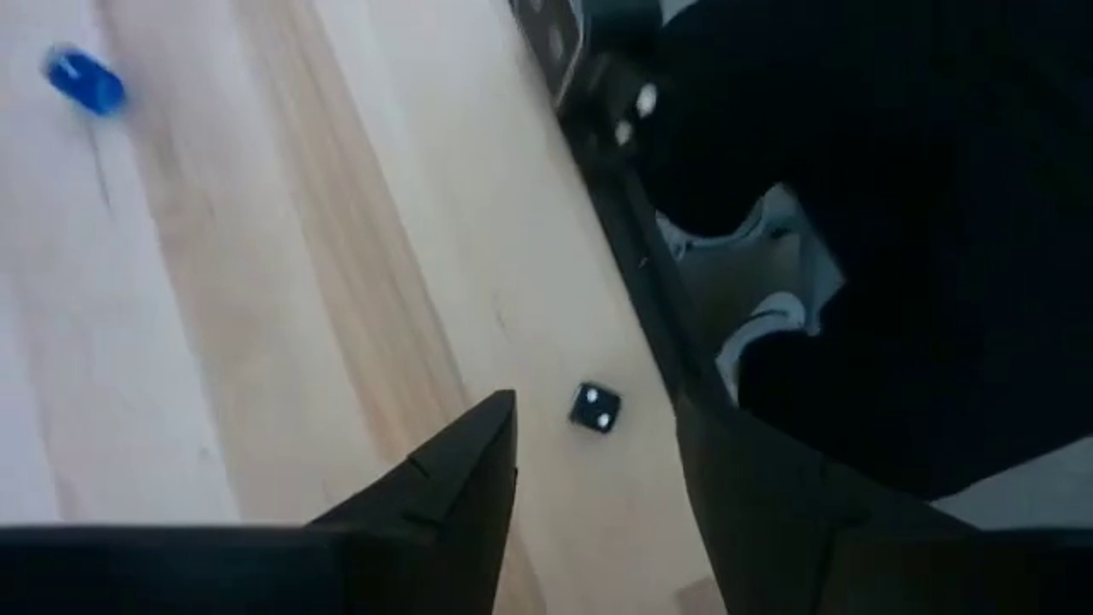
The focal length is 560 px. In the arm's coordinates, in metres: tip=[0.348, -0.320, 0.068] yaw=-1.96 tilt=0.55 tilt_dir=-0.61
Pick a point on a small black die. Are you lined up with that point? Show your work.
Small black die: at (598, 402)
Going straight down, the gripper lands at: (554, 412)
Offset right in the picture ≈ 0.014 m
Offset up in the picture ≈ 0.003 m
Picture right, in the arm's axes = (cos(yaw), sin(yaw)) = (cos(-1.96), sin(-1.96)) = (-0.379, -0.925)
Picture up, in the arm's axes = (-sin(yaw), cos(yaw)) = (0.925, -0.379)
Move = offset right · picture right + offset up · picture up = 0.014 · (-0.379, -0.925) + 0.003 · (0.925, -0.379) = (-0.003, -0.014) m
Target = tip + move = (0.348, -0.320) + (-0.003, -0.014) = (0.345, -0.334) m
Length of the move = √((-0.003)² + (-0.014)²) = 0.014 m
Lined up (within 0.02 m)? 0.014 < 0.02, so yes
